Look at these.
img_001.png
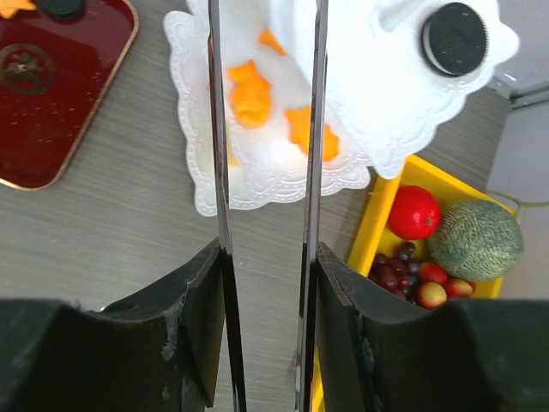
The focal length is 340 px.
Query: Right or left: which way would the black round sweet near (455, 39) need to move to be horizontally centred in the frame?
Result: left
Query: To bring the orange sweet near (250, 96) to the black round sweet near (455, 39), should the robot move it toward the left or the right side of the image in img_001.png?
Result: right
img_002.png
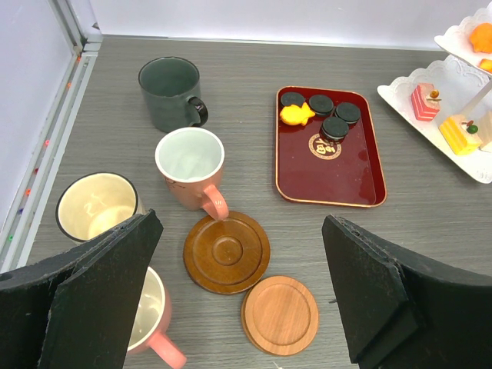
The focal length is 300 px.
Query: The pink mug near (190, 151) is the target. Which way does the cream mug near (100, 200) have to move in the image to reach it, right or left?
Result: right
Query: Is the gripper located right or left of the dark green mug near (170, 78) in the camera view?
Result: right
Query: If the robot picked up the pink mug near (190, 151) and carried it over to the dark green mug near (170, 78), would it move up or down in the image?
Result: up
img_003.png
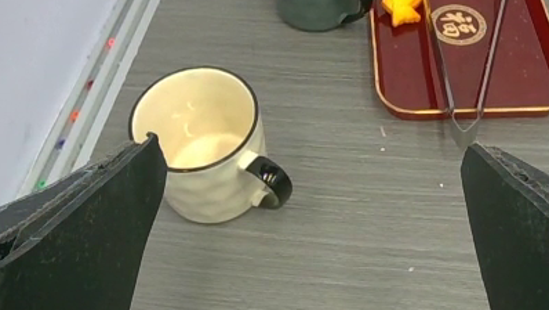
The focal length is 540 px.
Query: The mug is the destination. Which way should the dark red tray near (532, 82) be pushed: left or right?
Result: left
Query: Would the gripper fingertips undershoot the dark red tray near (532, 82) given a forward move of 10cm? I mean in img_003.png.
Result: yes
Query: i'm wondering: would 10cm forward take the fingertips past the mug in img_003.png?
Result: no
